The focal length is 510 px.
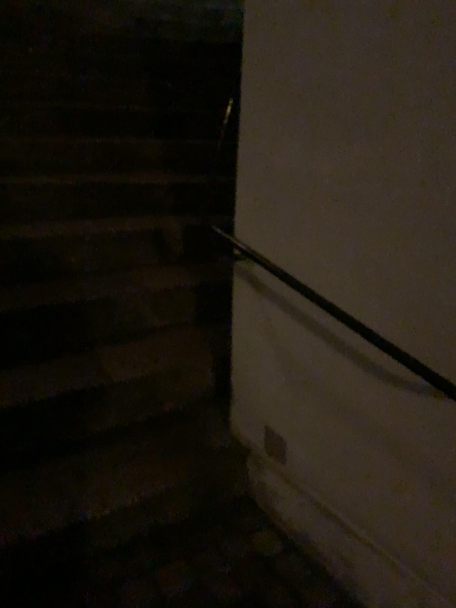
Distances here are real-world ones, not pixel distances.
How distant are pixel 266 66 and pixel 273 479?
3.86 feet

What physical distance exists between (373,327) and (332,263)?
0.61ft

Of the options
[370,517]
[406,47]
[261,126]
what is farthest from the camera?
[261,126]

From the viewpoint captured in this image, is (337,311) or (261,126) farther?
(261,126)

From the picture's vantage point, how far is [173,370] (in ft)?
6.17

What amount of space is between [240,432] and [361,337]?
0.77 m

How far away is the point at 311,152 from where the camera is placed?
4.08ft

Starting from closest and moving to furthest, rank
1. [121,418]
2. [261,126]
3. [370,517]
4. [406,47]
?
1. [406,47]
2. [370,517]
3. [261,126]
4. [121,418]

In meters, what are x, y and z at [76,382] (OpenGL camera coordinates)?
(-0.51, -0.29, -1.73)

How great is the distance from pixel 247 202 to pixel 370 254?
46 cm

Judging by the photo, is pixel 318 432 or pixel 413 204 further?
pixel 318 432

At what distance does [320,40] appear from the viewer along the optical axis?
3.82ft

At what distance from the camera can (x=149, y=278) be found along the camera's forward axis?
2.20 metres

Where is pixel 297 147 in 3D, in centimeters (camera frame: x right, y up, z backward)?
(17, 37, -128)

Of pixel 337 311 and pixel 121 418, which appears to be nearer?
pixel 337 311

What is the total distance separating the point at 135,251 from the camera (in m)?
2.32

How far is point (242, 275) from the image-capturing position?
1.56m

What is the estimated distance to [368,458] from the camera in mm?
1261

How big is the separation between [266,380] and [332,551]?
50 cm

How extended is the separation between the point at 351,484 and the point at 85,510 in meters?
0.73

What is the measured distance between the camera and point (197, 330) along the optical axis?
2.15 meters

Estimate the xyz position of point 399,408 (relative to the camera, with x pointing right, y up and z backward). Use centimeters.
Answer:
(39, -25, -116)

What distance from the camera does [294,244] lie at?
1350 mm
